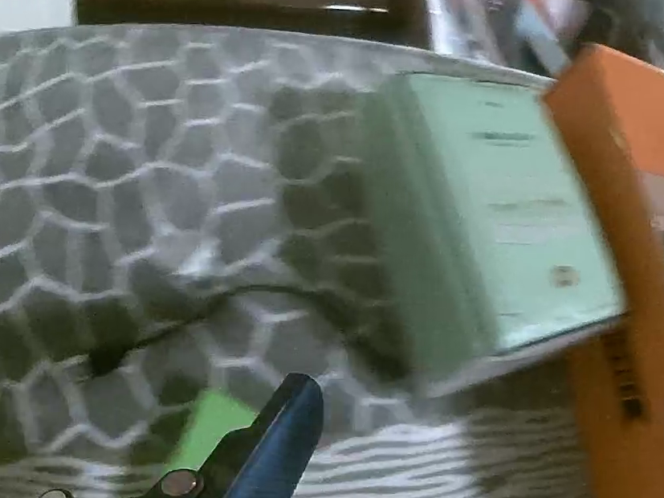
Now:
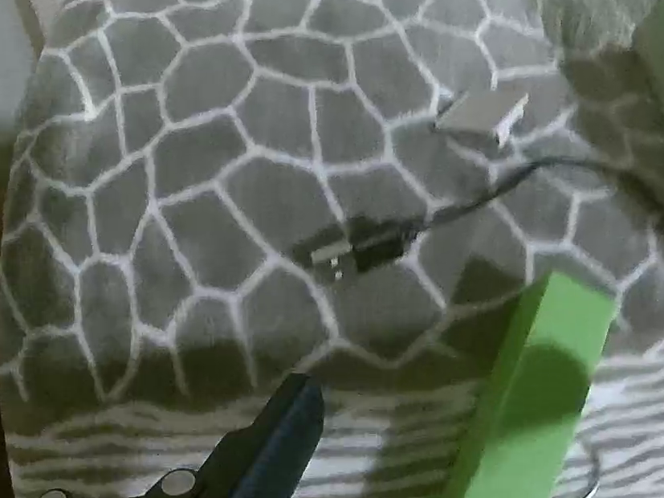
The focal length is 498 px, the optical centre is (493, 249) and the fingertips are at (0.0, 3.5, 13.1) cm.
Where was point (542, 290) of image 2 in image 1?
[203, 401]
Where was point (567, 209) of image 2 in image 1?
[255, 329]
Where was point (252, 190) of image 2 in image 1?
[32, 310]
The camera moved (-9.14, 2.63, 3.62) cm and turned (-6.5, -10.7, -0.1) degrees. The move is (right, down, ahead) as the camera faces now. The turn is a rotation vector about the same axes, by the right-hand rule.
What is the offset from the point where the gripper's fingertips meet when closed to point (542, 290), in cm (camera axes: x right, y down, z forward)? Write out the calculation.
In image 1: (203, 401)
Lens distortion: too large to triangulate
Estimated depth ≈ 14.1 cm
Right of the camera = (x − centre x) × depth ÷ focal length = (542 − 493) × 14.1 ÷ 498 = 1.4 cm
Down from the camera = (y − centre y) × depth ÷ focal length = (290 − 249) × 14.1 ÷ 498 = 1.2 cm
Offset = (right, down, depth) − fingertips = (1.4, 1.2, 14.1) − (0.0, 3.5, 13.1) = (1.4, -2.3, 1.0) cm
Between the fingers? no
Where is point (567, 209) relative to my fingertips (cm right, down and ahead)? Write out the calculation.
In image 1: (255, 329)
Lens distortion: too large to triangulate
Estimated depth ≈ 18.0 cm
Right of the camera = (x − centre x) × depth ÷ focal length = (567 − 493) × 18.0 ÷ 498 = 2.7 cm
Down from the camera = (y − centre y) × depth ÷ focal length = (209 − 249) × 18.0 ÷ 498 = -1.4 cm
Offset = (right, down, depth) − fingertips = (2.7, -1.4, 18.0) − (0.0, 3.5, 13.1) = (2.7, -4.9, 4.9) cm
Between the fingers? no
